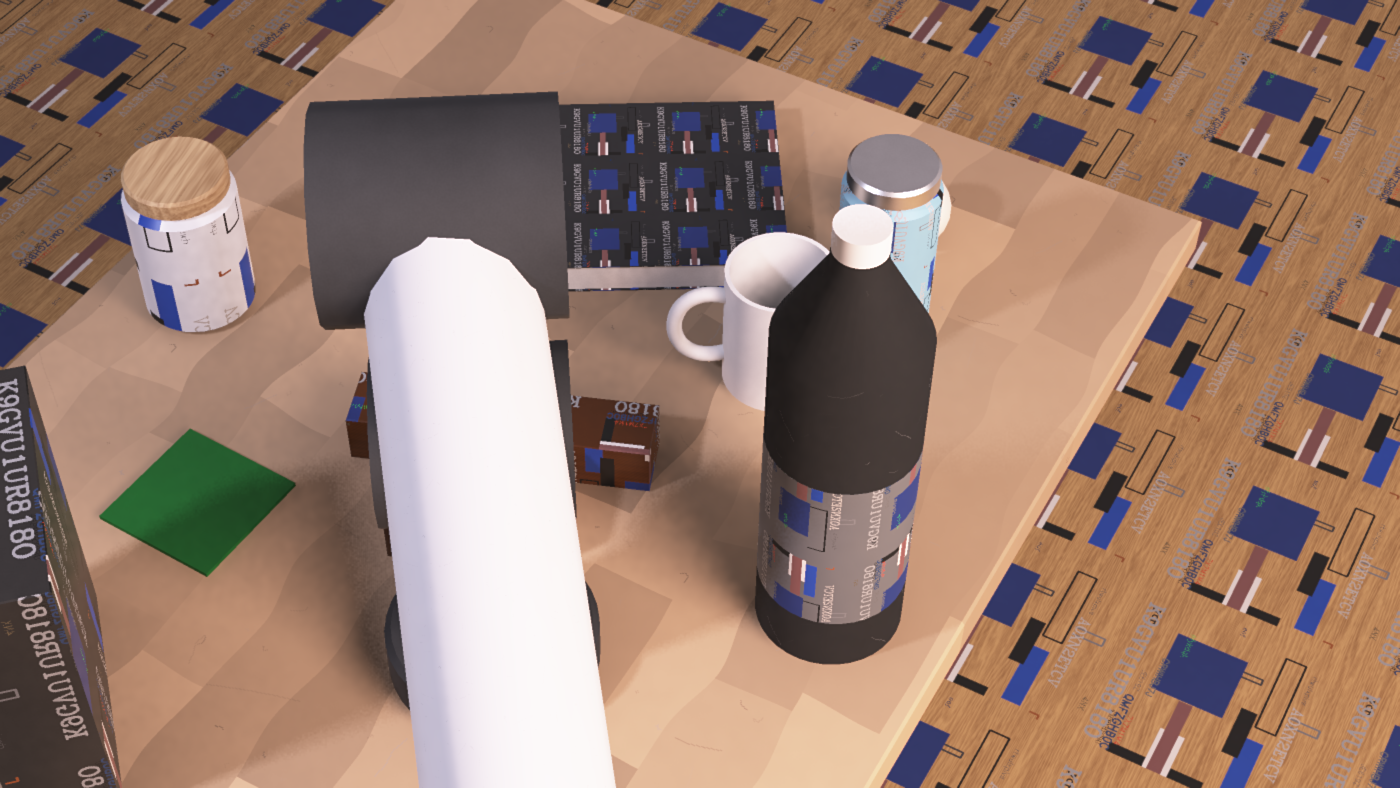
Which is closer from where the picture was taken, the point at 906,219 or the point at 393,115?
the point at 393,115

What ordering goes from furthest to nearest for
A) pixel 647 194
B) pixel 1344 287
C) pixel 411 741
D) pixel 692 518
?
1. pixel 1344 287
2. pixel 647 194
3. pixel 692 518
4. pixel 411 741

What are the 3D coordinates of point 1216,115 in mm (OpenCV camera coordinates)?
(681, -367, 2933)

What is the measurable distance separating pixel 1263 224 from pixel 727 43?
2.480 feet

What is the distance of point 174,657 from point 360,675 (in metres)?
0.110

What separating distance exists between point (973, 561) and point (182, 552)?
1.577ft

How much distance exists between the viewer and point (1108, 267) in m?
1.532

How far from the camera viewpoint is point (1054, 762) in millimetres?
2250

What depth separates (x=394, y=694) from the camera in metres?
1.285

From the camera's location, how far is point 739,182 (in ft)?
5.090

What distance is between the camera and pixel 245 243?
1461 millimetres

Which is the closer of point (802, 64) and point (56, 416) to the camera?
point (56, 416)

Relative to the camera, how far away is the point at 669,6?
3076 mm

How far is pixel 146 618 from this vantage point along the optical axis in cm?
132.0

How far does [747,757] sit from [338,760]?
0.231 m

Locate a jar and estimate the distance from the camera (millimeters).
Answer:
(187, 234), 1408 millimeters

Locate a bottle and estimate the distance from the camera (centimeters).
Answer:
[842,448], 116.1 centimeters

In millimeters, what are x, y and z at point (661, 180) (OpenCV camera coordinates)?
(-27, -149, 1552)

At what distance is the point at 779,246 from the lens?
142.3 centimetres
